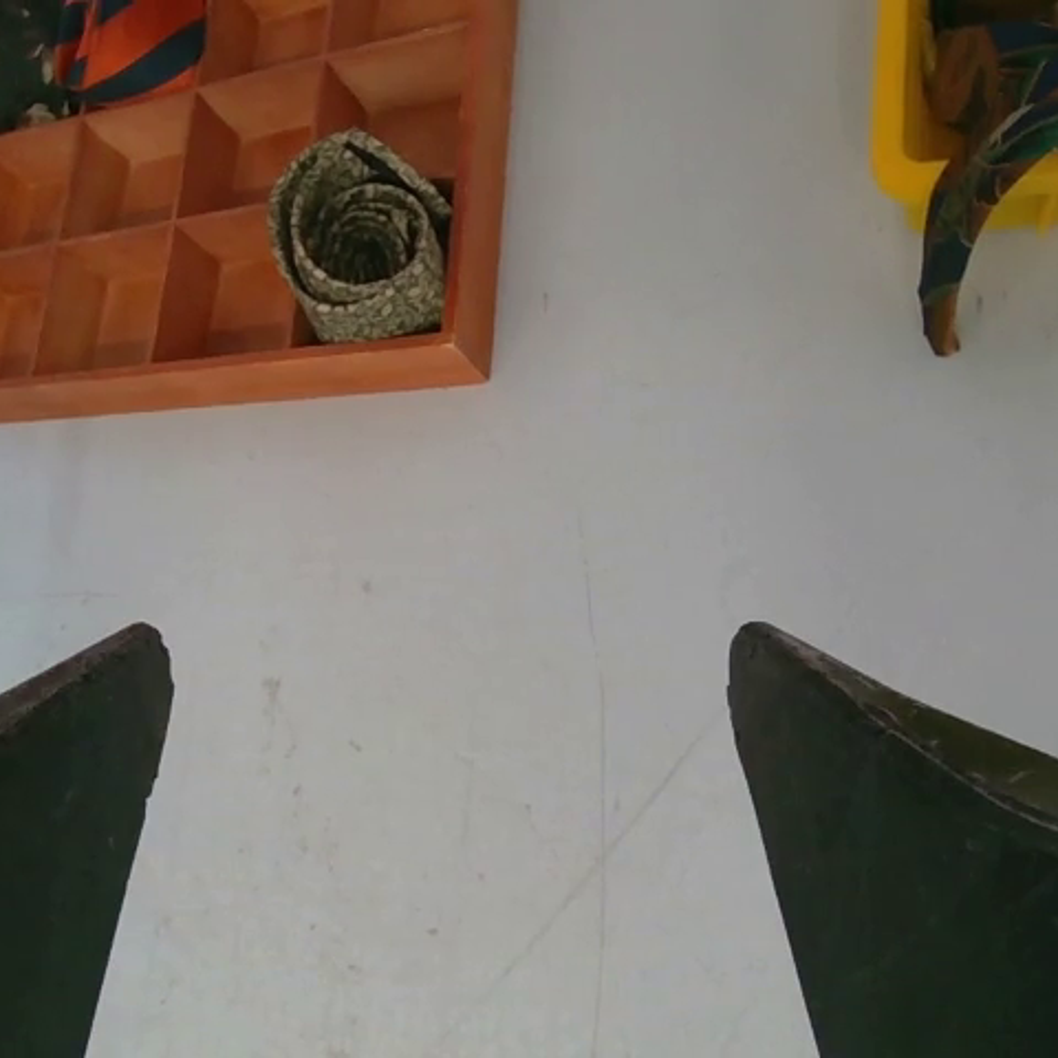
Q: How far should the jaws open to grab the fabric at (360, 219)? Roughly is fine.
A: roughly 8cm
